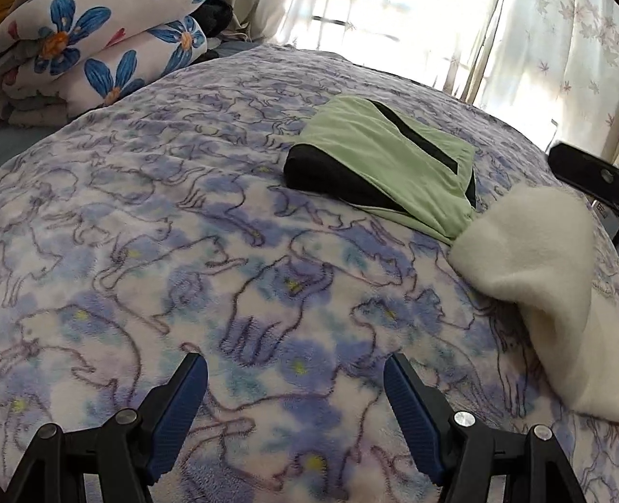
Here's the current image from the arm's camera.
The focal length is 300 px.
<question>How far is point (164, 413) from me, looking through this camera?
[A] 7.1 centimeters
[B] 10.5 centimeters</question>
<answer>[A] 7.1 centimeters</answer>
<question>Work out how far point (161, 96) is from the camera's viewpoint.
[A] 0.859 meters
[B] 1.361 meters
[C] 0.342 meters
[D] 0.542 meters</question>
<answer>[D] 0.542 meters</answer>
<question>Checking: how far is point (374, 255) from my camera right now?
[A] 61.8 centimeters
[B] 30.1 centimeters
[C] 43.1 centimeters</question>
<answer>[B] 30.1 centimeters</answer>
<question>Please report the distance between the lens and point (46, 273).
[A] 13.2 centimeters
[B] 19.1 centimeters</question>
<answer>[B] 19.1 centimeters</answer>
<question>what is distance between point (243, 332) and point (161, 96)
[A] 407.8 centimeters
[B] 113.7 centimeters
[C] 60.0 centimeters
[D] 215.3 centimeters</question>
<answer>[C] 60.0 centimeters</answer>
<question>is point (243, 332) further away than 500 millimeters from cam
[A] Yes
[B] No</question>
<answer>[B] No</answer>
